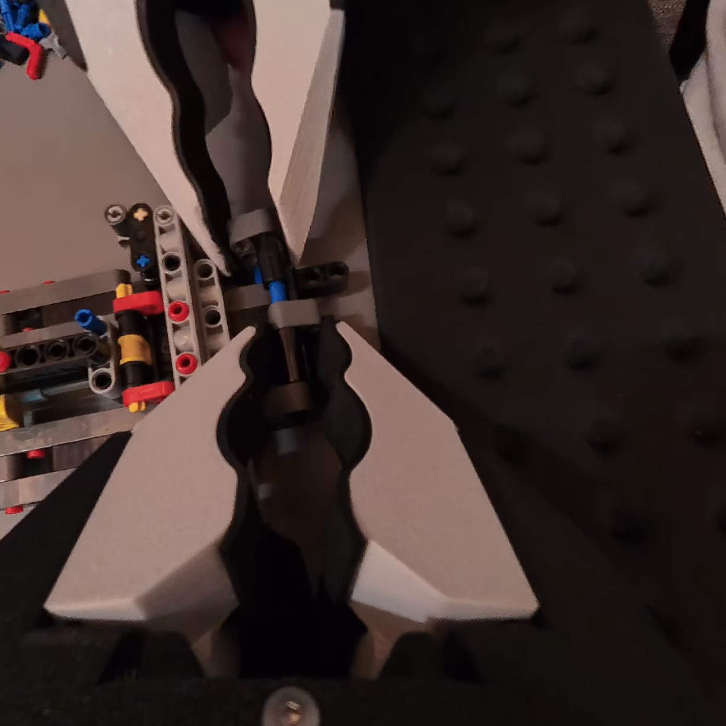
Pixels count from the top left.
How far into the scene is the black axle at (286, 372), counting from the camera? 13.2 centimeters
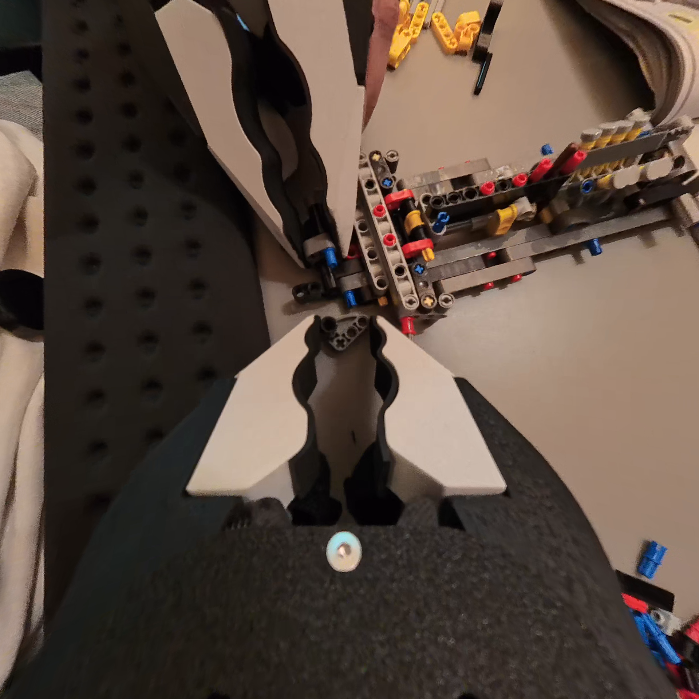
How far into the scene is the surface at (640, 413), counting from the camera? 15.0 centimeters
